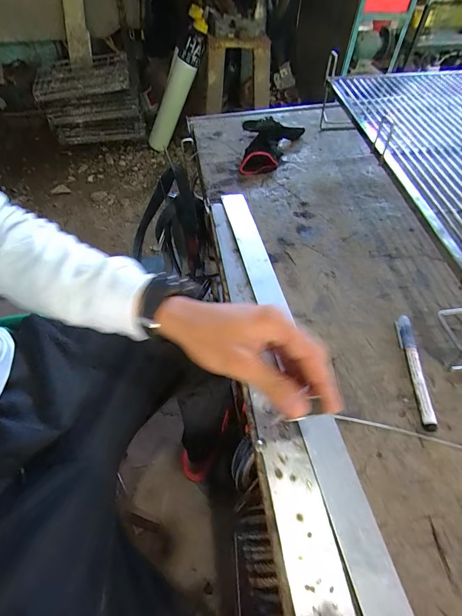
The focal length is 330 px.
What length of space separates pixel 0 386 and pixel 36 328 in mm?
88

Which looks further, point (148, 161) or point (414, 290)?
point (148, 161)

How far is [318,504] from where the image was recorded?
29.5cm

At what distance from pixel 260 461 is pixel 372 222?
419 mm

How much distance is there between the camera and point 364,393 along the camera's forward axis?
361 millimetres

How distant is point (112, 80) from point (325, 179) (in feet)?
6.96

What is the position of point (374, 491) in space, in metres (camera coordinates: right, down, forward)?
(0.133, 0.170, 0.302)

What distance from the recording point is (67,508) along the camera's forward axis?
0.35m

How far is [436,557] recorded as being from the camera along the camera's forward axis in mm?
273

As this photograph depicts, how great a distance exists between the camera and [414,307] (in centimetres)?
43.2

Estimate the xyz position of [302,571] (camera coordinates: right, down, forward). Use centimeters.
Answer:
(5.8, 21.6, 26.7)

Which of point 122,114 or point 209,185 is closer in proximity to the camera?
point 209,185

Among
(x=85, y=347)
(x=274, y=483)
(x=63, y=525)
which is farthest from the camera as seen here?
(x=85, y=347)

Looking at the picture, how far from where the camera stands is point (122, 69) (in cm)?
212.9

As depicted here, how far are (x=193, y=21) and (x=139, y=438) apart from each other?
6.665 feet

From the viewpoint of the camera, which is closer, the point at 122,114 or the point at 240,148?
the point at 240,148

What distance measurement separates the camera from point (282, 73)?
6.714ft

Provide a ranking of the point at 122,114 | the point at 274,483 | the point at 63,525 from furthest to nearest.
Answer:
the point at 122,114 → the point at 63,525 → the point at 274,483

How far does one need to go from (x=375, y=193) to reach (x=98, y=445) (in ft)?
1.98

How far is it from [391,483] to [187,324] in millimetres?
242

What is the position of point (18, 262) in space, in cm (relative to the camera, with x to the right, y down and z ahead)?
(-20.5, -4.4, 31.4)

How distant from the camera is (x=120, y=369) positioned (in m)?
0.48

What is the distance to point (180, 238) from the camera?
932 mm
